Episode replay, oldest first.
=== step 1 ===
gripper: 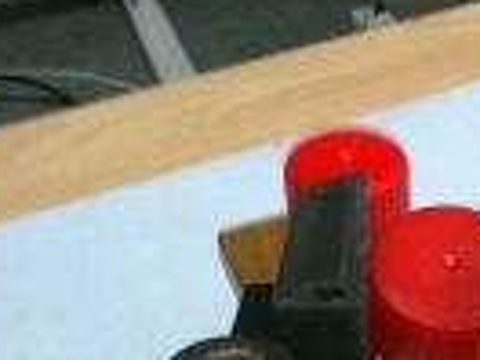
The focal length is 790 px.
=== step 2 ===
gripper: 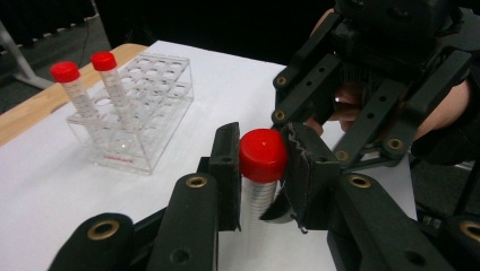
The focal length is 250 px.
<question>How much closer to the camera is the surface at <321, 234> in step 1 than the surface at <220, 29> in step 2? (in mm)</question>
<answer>1012 mm.</answer>
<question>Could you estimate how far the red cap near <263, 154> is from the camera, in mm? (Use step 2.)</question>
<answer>86 mm.</answer>
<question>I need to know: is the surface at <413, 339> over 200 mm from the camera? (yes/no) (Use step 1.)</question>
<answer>No.</answer>
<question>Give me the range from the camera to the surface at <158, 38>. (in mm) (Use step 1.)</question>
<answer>1616 mm.</answer>
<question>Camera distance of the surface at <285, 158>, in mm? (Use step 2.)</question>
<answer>89 mm.</answer>
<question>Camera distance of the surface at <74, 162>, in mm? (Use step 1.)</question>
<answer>393 mm.</answer>
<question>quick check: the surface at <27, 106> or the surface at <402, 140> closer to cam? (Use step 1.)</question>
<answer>The surface at <402, 140>.</answer>
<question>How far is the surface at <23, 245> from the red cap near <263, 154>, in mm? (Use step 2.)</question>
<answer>277 mm.</answer>
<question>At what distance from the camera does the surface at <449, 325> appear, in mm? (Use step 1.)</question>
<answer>86 mm.</answer>
